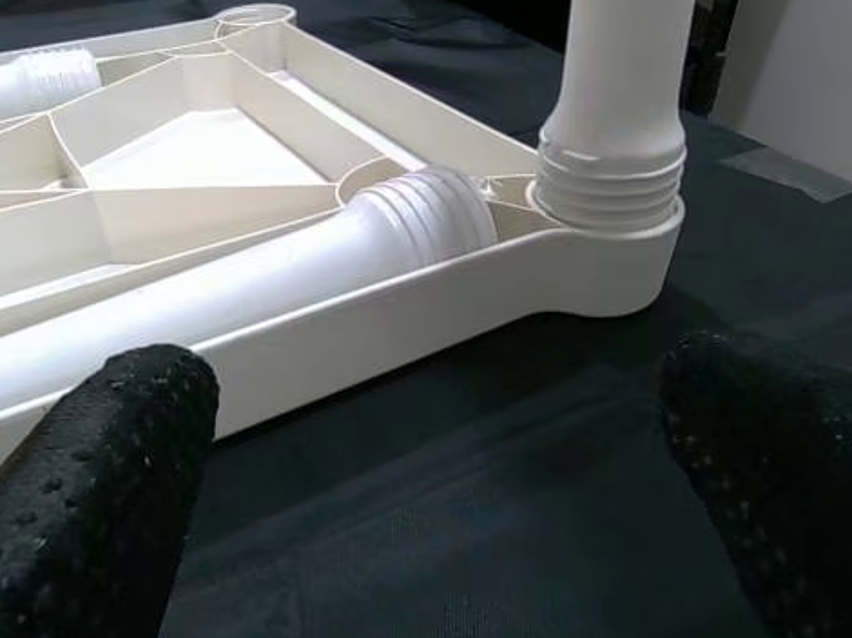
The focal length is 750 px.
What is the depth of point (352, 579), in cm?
17.8
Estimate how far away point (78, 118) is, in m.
0.356
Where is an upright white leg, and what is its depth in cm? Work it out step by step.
Pixel: (624, 13)
Edges: (566, 41), (685, 54)
Apparent size = √((685 − 566)² + (54 − 41)²) = 120 px
True size ≈ 3.7 cm
Distance = focal length × true size / apparent size = 750 × 3.7 / 120 = 23.1 cm
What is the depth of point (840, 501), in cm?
6.7
